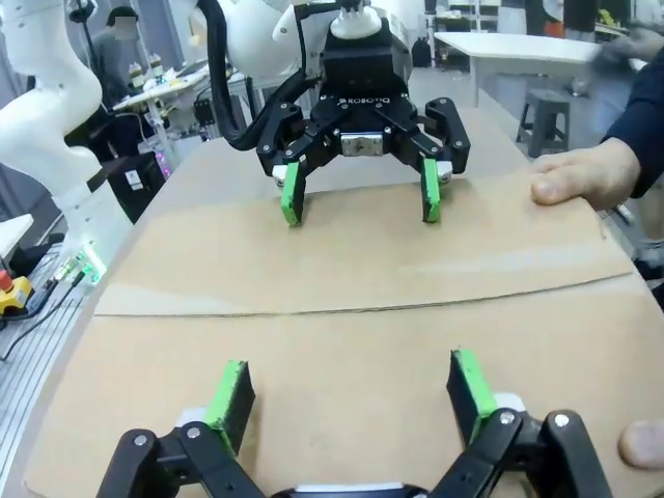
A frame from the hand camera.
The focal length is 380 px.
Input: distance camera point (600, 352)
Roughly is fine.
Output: ~14 cm
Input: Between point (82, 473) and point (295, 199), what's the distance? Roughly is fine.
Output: ~20 cm
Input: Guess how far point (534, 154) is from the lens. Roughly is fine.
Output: ~210 cm
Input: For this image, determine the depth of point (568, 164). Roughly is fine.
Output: ~24 cm
